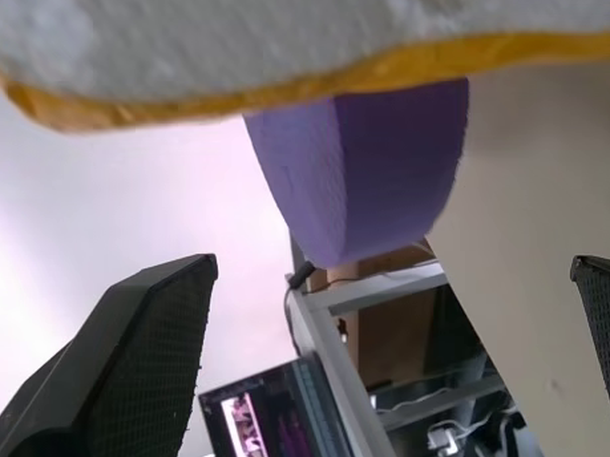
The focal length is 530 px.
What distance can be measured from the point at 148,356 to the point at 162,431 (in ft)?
0.04

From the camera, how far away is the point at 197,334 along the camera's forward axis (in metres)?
0.09

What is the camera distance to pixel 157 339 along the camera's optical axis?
2.96 inches

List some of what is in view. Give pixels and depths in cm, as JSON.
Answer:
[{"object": "purple block", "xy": [362, 169], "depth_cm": 9.4}]

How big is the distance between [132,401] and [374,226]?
0.06 meters

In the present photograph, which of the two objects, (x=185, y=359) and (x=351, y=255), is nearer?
(x=185, y=359)

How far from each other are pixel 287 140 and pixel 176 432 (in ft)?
0.22

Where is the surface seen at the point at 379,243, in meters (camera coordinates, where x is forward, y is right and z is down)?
(0.118, 0.017, 0.003)

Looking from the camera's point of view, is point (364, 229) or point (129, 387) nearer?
point (129, 387)

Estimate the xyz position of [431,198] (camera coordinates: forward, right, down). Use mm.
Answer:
(112, 27, -7)

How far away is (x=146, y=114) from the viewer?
5.1 centimetres

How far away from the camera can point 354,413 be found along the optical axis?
0.80m

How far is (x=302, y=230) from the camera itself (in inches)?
5.68

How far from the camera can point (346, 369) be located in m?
0.86

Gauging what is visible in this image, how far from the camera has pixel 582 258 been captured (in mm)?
100

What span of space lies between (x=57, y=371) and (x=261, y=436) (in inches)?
32.66

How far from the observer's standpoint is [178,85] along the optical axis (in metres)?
0.05

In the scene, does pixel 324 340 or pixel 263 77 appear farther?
pixel 324 340
